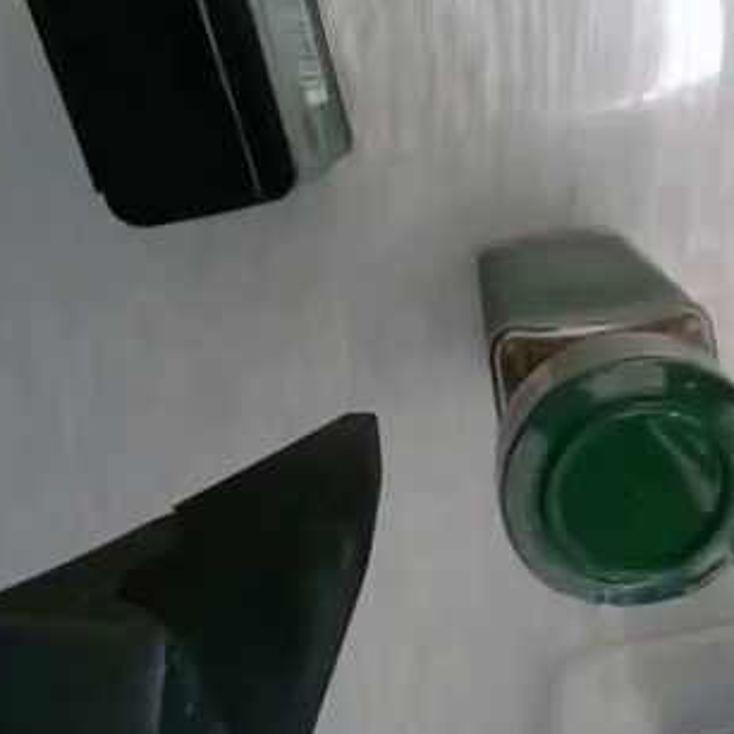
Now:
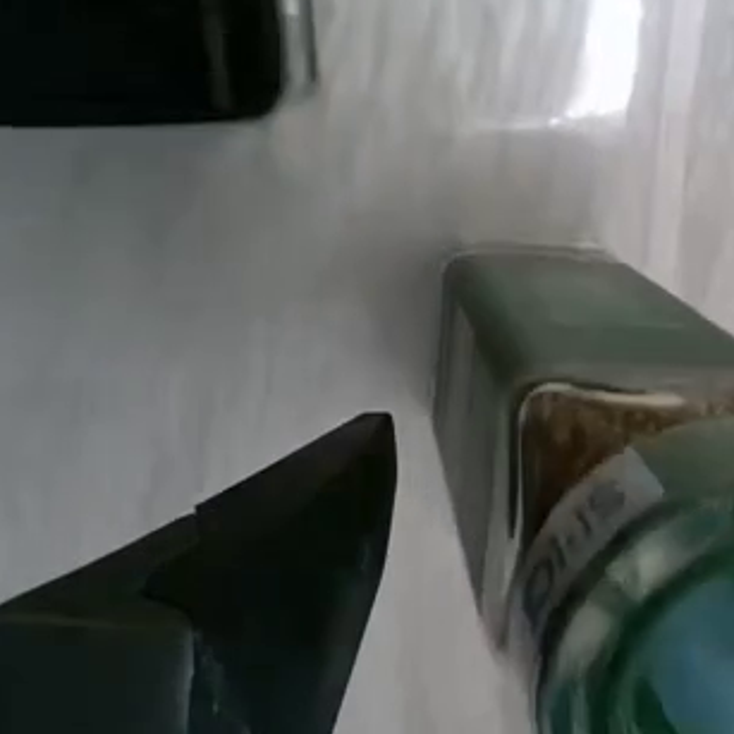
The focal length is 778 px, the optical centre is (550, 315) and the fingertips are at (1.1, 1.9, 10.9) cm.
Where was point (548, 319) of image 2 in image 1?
[520, 287]
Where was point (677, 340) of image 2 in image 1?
[609, 289]
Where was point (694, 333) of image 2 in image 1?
[626, 282]
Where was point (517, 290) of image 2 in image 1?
[504, 269]
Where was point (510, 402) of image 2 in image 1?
[490, 347]
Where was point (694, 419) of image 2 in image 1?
[593, 337]
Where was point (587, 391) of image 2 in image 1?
[536, 333]
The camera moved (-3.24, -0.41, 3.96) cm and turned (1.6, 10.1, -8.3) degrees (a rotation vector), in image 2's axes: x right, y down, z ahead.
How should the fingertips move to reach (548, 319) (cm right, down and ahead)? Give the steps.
Match in image 1: (520, 287)
Lens distortion: small
Without the rotation = (520, 287) rotated by (-1.6, -10.1, 8.3) degrees = (384, 294)
Shift in x = 384 - 548 = -164 px
Pixels from centre = 384 - 550 = -166 px
Depth = (focal length * move right - pixels from centre * move ahead) / shift = (778 * (-3.24) - (-166) * 3.96) / (-164) = (-2520.72 - (-657.36)) / (-164) = -1863.36 / (-164) = 11.4 cm
Right of the camera = (x - centre x) * depth / focal length = (548 - 550) * 11.4 / 778 = 0.0 cm
Down from the camera = (y - centre y) * depth / focal length = (319 - 315) * 11.4 / 778 = 0.1 cm
Offset = (right, down, depth) - fingertips = (0.0, 0.1, 11.4) - (1.1, 1.9, 10.9) = (-1.1, -1.8, 0.5) cm
Between the fingers? maybe
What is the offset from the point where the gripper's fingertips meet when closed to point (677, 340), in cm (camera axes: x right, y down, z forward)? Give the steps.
Match in image 1: (609, 289)
Lens distortion: small
Without the rotation = (609, 289) rotated by (-1.6, -10.1, 8.3) degrees = (474, 310)
Shift in x = 474 - 677 = -203 px
Pixels from centre = 474 - 550 = -76 px
Depth = (focal length * move right - pixels from centre * move ahead) / shift = (778 * (-3.24) - (-76) * 3.96) / (-203) = (-2520.72 - (-300.96)) / (-203) = -2219.76 / (-203) = 10.9 cm
Right of the camera = (x - centre x) * depth / focal length = (677 - 550) * 10.9 / 778 = 1.8 cm
Down from the camera = (y - centre y) * depth / focal length = (340 - 315) * 10.9 / 778 = 0.4 cm
Offset = (right, down, depth) - fingertips = (1.8, 0.4, 10.9) - (1.1, 1.9, 10.9) = (0.7, -1.5, 0.0) cm
Between the fingers? maybe
